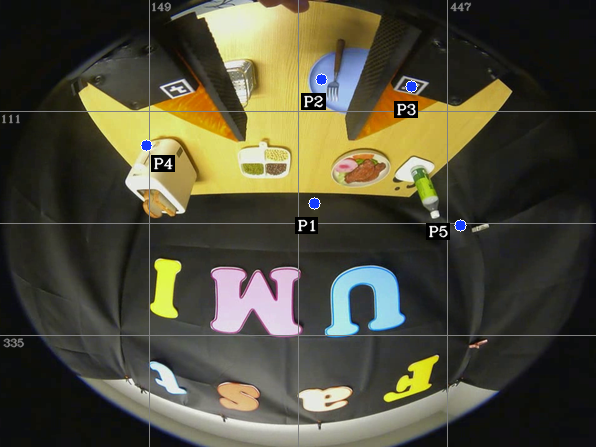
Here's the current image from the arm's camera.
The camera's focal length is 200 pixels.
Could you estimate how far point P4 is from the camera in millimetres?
413
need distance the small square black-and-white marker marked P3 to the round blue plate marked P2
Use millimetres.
360
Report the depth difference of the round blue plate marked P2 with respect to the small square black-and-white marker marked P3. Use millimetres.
250
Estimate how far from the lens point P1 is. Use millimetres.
840
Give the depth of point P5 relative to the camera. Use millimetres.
815
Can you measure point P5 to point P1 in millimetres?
787
